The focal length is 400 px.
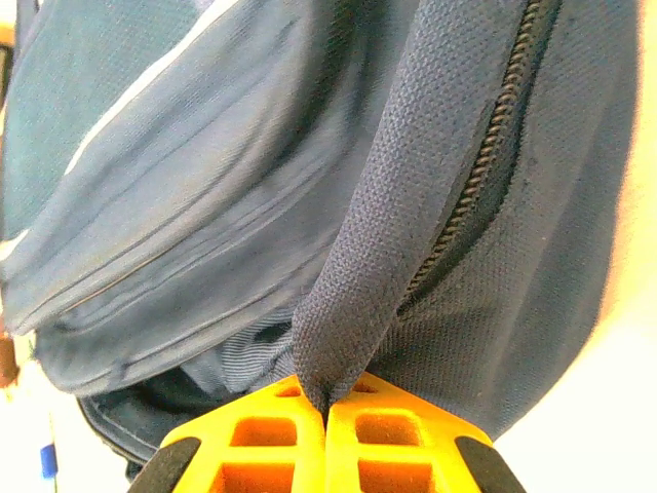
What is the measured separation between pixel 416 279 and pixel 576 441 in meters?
0.073

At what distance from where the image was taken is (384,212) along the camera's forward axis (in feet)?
0.225

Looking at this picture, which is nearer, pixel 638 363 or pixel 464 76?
pixel 464 76

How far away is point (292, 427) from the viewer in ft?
0.234

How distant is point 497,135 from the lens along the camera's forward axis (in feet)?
0.233

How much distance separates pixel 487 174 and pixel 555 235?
34mm

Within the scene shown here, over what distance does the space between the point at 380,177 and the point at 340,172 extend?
0.165 ft

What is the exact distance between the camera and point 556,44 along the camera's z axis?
7.4cm

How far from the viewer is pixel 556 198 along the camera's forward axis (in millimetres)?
84

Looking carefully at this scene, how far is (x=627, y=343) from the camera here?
99 mm

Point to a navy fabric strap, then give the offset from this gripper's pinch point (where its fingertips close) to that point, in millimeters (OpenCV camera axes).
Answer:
(379, 256), offset (7, -34, -24)

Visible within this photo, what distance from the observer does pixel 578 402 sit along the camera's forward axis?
4.19 inches

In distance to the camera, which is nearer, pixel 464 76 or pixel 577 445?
pixel 464 76

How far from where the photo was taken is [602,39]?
76 millimetres

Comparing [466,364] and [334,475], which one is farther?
[466,364]

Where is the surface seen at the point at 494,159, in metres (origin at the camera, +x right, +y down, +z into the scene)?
(0.030, -0.016, 0.074)

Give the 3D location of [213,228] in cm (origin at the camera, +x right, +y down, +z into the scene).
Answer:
(-3.9, -0.6, 13.2)

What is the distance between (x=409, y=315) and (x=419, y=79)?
4.8 centimetres
